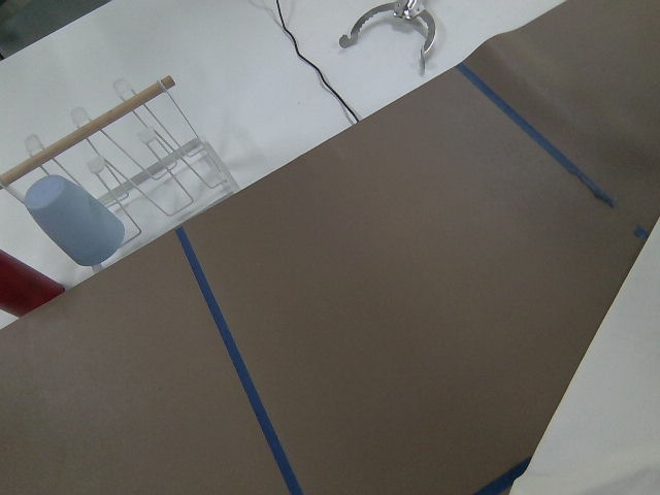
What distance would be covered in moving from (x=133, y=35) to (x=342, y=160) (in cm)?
61.1

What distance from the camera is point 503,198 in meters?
0.510

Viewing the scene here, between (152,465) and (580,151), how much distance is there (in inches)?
21.32

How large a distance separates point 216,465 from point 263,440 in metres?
0.049

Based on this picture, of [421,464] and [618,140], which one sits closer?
[421,464]

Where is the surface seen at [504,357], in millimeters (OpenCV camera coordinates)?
(159, 97, 437)

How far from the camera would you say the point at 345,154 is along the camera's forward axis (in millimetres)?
575

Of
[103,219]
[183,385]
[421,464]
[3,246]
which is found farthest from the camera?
[3,246]

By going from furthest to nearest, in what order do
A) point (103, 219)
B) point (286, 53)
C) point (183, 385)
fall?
point (286, 53) → point (103, 219) → point (183, 385)

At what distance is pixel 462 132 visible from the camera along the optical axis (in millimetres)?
558

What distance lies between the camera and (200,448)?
1.478 ft

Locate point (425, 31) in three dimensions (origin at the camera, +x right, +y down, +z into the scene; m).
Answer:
(0.154, -0.355, 0.778)

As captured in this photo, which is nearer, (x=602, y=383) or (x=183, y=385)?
(x=602, y=383)

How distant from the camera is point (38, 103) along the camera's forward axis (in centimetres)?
88.3

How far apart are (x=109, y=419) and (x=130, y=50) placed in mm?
711

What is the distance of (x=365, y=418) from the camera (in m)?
0.436

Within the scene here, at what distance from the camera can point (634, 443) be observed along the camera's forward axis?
38.5 cm

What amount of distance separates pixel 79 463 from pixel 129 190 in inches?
15.71

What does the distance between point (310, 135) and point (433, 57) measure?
0.234 metres

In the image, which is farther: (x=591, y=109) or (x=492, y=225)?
(x=591, y=109)

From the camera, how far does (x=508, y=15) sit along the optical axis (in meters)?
0.769

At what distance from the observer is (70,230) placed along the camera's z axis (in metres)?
0.576

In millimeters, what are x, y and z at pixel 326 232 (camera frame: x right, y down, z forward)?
(-5, -20, 532)
